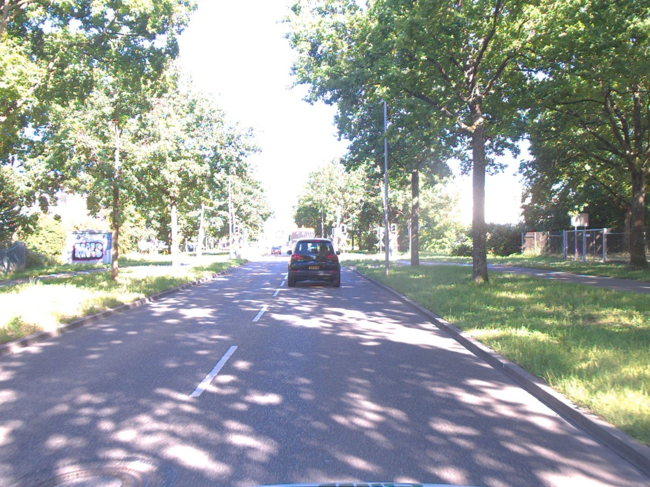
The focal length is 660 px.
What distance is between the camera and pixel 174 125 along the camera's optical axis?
108 ft

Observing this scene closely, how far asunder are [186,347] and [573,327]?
19.6 ft

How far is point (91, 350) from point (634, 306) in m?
9.97

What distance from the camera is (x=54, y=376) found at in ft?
26.7

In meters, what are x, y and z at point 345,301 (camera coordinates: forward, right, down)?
(17.04, 0.54, 1.45)

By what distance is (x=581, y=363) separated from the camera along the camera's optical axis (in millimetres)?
7114

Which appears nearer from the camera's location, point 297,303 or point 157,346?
point 157,346

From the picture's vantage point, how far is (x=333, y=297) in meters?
18.3

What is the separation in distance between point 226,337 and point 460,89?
12270 millimetres

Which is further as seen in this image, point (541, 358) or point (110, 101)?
point (110, 101)

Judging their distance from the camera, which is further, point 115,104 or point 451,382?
point 115,104

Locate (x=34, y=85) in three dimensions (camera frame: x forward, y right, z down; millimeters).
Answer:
(14137, -6210, -3223)

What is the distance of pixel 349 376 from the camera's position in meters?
7.57

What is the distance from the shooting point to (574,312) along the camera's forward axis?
12.9 m

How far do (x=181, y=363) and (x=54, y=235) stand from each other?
58131mm

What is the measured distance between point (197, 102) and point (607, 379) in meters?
30.2

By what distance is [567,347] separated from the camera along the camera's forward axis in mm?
8251

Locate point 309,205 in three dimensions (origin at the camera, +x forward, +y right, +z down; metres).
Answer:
(74.96, -1.74, -4.12)

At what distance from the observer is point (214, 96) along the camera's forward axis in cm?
3704

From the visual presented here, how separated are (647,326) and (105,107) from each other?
740 inches

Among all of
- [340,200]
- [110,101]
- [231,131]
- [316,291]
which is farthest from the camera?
[340,200]

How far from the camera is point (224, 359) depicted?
856cm

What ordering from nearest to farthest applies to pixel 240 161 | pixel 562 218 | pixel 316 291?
pixel 316 291 < pixel 240 161 < pixel 562 218
